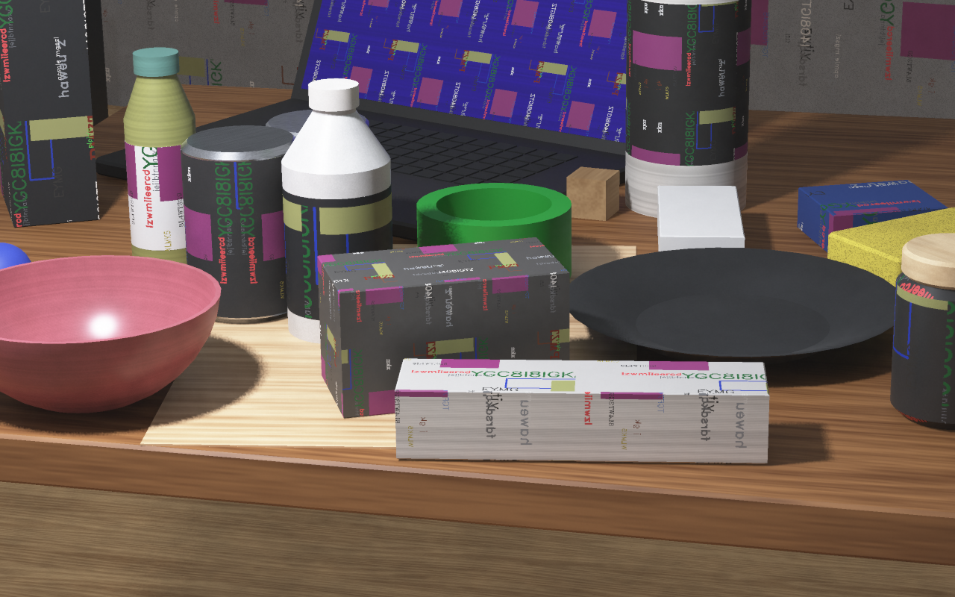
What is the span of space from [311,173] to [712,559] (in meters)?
1.529

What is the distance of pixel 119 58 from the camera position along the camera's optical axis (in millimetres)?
4967

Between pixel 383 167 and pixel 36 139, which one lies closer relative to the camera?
pixel 383 167

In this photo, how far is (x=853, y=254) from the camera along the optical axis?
1447mm

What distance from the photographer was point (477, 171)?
169.0cm

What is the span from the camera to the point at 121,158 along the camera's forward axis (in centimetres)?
174.1

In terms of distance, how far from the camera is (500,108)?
1801mm

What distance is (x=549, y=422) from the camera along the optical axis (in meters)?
1.187

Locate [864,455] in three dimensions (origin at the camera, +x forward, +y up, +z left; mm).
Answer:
(1200, -83, -205)

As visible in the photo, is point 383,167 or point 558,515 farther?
point 383,167

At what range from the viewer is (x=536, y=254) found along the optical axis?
129.1cm

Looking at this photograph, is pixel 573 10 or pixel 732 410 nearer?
pixel 732 410

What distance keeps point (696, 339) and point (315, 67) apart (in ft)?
2.138

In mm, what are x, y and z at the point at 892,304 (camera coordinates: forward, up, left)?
(1369, -4, -251)

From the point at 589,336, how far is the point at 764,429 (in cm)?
21.9

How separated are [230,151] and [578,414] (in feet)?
1.041

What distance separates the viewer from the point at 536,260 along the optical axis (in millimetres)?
1280
